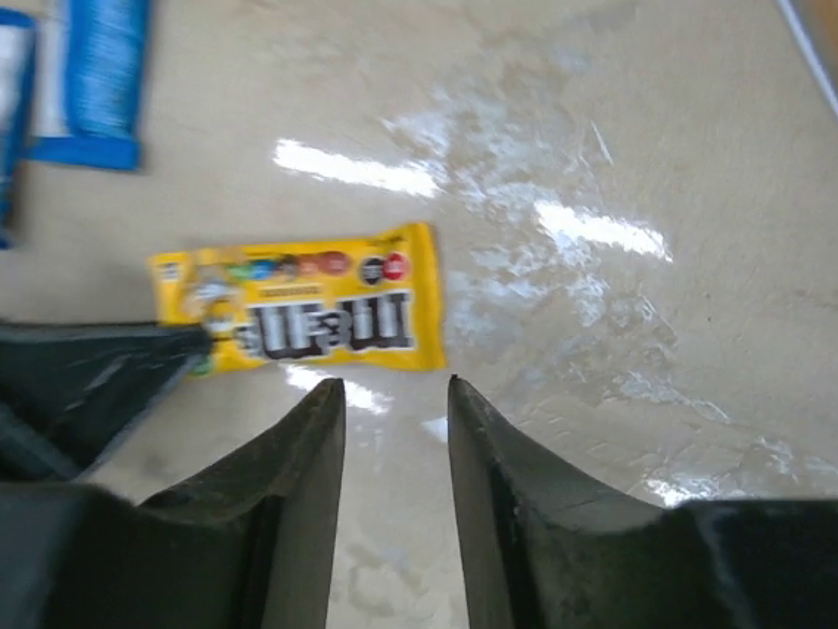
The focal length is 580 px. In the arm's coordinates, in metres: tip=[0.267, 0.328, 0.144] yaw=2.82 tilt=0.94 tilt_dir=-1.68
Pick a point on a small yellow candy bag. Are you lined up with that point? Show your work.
Small yellow candy bag: pixel (345, 301)
Going straight down, the gripper lands at: (470, 369)
Offset right in the image ≈ -0.051 m
Offset up in the image ≈ 0.030 m
Image right, in the arm's axes = (cos(yaw), sin(yaw)) = (cos(2.82), sin(2.82)) = (-0.949, 0.316)
Image up, in the arm's axes = (-sin(yaw), cos(yaw)) = (-0.316, -0.949)
Move = offset right × image right + offset up × image up = -0.051 × (-0.949, 0.316) + 0.030 × (-0.316, -0.949) = (0.039, -0.045) m
Goal = tip + move = (0.267, 0.328) + (0.039, -0.045) = (0.306, 0.283) m
Distance to move = √(0.039² + (-0.045)²) = 0.060 m
Lined up (within 0.02 m)? 0.060 ≥ 0.02, so no
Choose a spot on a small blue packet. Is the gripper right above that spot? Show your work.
Small blue packet: pixel (92, 50)
Going straight down, the gripper lands at: (470, 369)
Offset right in the image ≈ -0.179 m
Offset up in the image ≈ 0.154 m
Image right, in the arm's axes = (cos(yaw), sin(yaw)) = (cos(2.82), sin(2.82)) = (-0.949, 0.316)
Image up, in the arm's axes = (-sin(yaw), cos(yaw)) = (-0.316, -0.949)
Move = offset right × image right + offset up × image up = -0.179 × (-0.949, 0.316) + 0.154 × (-0.316, -0.949) = (0.121, -0.203) m
Goal = tip + move = (0.267, 0.328) + (0.121, -0.203) = (0.388, 0.125) m
Distance to move = √(0.121² + (-0.203)²) = 0.236 m
Lined up (within 0.02 m)? 0.236 ≥ 0.02, so no
